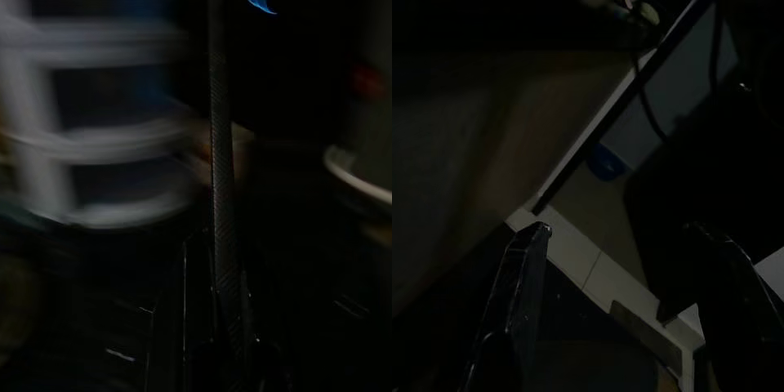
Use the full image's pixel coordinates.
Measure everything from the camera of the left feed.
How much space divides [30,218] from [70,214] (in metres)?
0.06

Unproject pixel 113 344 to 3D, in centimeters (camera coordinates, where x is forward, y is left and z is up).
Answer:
(28.2, 7.0, -12.6)

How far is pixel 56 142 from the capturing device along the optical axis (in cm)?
37.6

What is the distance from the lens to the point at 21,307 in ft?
0.99

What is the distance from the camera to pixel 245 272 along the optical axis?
0.259 ft

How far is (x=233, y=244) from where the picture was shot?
8.3 cm

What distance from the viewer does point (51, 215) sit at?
1.377ft

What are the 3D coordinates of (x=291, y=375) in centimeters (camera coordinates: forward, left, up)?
(6.3, -1.8, -3.3)

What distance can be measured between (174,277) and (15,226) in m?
0.40

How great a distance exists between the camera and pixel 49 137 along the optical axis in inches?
14.67

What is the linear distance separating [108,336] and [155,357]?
25.0 cm

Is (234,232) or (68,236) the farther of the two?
(68,236)

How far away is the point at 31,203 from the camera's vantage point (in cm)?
42.5

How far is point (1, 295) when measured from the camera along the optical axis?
0.991 ft

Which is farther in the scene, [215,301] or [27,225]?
[27,225]

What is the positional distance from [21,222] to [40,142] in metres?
0.12

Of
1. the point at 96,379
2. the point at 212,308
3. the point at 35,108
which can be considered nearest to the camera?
the point at 212,308
